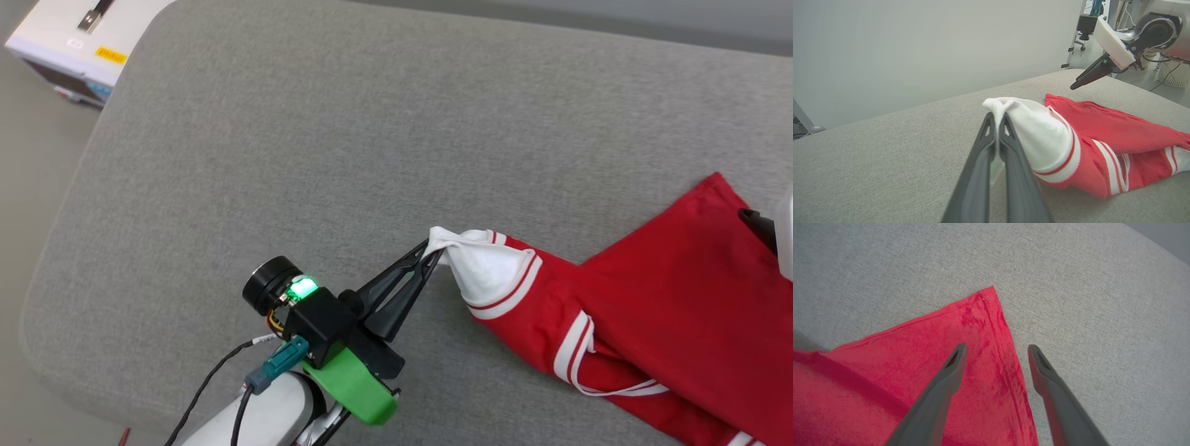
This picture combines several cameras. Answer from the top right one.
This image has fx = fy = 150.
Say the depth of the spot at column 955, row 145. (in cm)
27.0 cm.
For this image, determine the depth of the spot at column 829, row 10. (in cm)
37.9 cm.
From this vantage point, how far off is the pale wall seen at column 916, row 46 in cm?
51.9 cm.
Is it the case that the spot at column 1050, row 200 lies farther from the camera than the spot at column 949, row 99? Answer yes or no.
No.
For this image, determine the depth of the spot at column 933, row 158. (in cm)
24.8 cm.
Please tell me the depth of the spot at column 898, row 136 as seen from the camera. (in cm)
29.4 cm.
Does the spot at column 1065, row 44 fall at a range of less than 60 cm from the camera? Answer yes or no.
No.
